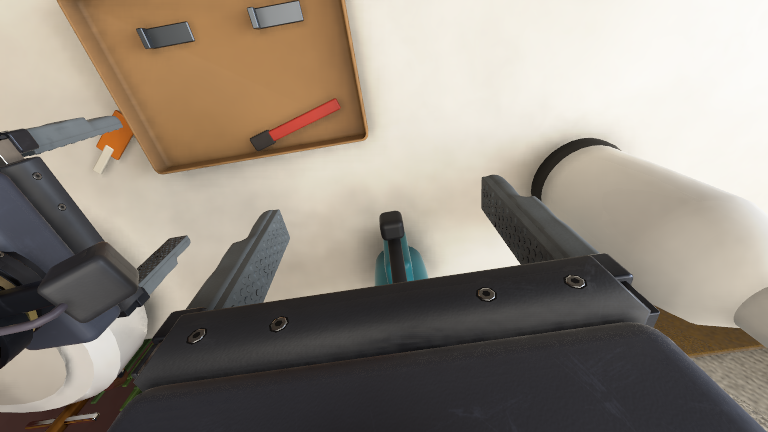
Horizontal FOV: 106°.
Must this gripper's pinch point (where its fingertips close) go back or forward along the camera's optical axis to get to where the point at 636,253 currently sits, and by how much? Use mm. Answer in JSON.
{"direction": "forward", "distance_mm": 88}

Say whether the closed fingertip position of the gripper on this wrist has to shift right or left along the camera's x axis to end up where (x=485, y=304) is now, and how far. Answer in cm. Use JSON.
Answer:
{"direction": "right", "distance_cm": 2.4}

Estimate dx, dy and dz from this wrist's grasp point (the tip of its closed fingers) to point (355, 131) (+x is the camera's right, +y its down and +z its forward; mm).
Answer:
(-34, -99, 195)

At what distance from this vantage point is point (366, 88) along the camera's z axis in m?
0.339

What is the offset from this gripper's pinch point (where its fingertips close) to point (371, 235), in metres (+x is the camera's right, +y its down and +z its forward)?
(-0.018, 0.033, 0.275)

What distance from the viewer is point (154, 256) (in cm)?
27.5

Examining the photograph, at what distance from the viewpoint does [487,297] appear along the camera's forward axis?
0.068m

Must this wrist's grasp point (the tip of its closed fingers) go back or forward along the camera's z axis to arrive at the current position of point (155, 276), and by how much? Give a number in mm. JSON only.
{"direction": "forward", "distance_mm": 91}

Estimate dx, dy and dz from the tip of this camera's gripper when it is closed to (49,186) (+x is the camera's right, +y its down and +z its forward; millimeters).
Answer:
(-200, -14, 12)

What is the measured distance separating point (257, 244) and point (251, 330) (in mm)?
67

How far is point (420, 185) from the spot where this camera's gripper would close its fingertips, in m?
0.246

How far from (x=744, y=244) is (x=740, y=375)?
5.025 feet

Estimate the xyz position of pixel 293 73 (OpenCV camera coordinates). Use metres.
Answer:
(-0.100, -0.158, 0.325)

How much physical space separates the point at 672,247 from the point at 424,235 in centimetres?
26.9

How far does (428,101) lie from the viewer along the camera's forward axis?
349 millimetres

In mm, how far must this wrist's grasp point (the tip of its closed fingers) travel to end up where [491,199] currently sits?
58

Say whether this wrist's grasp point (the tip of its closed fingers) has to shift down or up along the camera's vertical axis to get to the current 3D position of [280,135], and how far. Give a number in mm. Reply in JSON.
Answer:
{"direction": "up", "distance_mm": 92}

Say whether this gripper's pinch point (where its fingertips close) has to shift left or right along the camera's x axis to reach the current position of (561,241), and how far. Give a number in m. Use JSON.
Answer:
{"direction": "right", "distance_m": 0.062}

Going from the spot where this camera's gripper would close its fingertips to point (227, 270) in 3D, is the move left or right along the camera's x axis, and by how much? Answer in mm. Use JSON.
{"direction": "left", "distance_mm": 61}

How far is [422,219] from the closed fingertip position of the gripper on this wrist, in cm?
27.1
